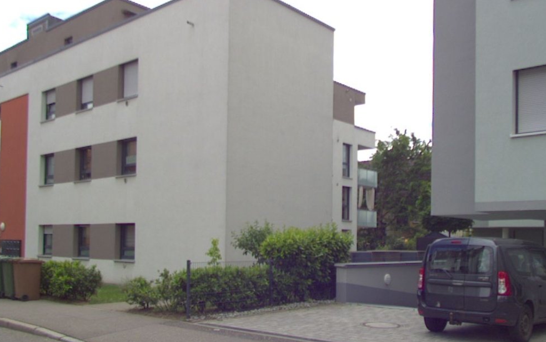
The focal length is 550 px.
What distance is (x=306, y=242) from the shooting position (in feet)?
44.1

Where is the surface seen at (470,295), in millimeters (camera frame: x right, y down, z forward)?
(3040, 1851, 8367)

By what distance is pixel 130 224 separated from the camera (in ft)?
64.9

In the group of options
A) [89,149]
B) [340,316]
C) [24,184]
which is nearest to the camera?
[340,316]

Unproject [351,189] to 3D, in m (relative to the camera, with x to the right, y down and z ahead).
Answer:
(5.24, 1.23, 36.89)

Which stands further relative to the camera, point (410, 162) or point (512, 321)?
point (410, 162)

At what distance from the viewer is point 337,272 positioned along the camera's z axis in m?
13.7

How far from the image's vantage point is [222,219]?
1670 centimetres

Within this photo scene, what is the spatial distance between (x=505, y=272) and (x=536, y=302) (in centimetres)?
97

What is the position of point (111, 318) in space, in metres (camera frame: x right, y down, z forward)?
(-3.24, 2.87, 10.92)

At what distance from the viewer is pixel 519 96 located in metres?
11.4

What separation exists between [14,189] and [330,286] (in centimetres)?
1849

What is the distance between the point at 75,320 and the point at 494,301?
7.65 metres

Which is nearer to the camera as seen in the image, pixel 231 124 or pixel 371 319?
pixel 371 319

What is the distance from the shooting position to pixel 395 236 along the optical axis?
135 ft

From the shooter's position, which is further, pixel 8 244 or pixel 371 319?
pixel 8 244

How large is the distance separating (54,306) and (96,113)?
1044cm

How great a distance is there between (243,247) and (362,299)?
3.34m

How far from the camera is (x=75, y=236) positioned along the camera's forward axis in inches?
890

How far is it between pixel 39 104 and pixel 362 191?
69.3 ft

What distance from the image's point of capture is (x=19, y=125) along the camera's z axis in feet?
87.2

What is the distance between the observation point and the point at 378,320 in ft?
35.6

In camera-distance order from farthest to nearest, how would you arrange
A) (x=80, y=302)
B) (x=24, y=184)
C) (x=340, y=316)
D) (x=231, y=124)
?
(x=24, y=184), (x=231, y=124), (x=80, y=302), (x=340, y=316)
